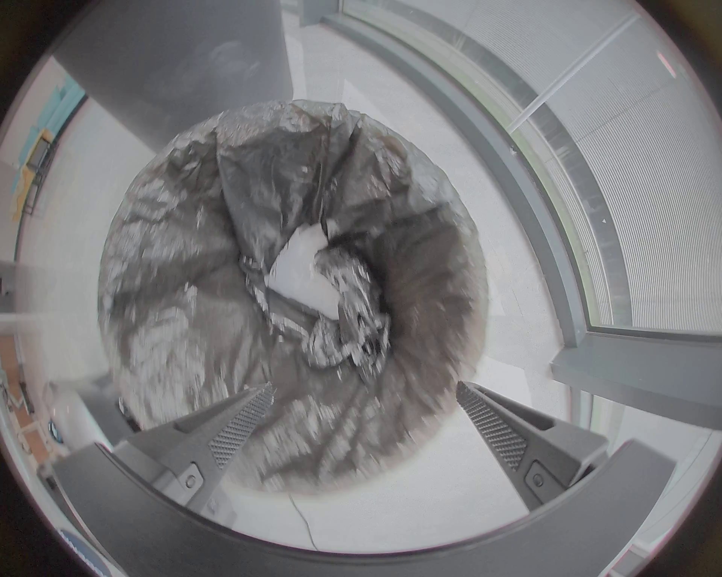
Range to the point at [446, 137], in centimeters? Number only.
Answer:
34.1
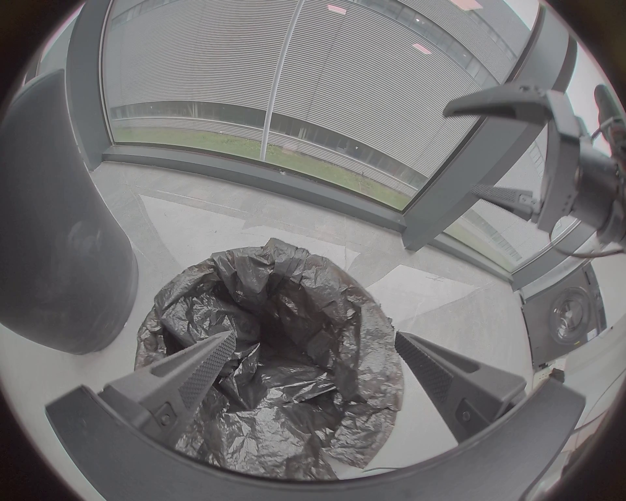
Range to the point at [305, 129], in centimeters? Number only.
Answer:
43.8
